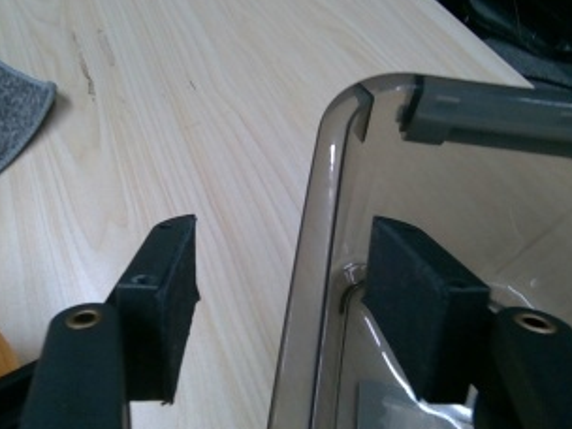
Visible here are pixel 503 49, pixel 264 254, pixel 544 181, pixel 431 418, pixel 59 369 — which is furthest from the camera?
pixel 503 49

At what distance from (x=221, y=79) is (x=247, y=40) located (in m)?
0.057

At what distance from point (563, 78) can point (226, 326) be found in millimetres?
1581

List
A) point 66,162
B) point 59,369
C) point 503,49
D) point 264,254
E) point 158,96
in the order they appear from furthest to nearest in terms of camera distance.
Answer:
point 503,49 > point 158,96 > point 66,162 > point 264,254 > point 59,369

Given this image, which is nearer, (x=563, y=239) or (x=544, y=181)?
(x=544, y=181)

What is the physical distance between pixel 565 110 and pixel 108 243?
248 mm

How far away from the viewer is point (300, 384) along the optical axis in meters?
0.101

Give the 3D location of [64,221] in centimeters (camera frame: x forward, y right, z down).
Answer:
(26.6, -15.2, 0.5)

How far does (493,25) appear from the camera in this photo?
1.460 m

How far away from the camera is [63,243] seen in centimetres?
25.7

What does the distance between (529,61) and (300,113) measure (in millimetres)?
1444

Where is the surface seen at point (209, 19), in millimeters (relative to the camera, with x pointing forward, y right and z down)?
(387, -74, -187)

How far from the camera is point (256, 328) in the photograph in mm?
238

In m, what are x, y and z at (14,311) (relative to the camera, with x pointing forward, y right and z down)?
(0.232, -0.166, 0.059)

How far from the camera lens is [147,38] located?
36.8 centimetres

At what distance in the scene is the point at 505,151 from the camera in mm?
185

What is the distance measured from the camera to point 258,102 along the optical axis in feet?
1.093

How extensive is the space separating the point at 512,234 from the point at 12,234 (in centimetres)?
30.6

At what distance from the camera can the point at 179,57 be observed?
1.172 ft

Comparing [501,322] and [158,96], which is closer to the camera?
[501,322]

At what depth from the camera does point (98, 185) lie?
28.2 centimetres

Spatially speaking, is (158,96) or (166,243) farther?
(158,96)

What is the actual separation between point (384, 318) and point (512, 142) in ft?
0.407
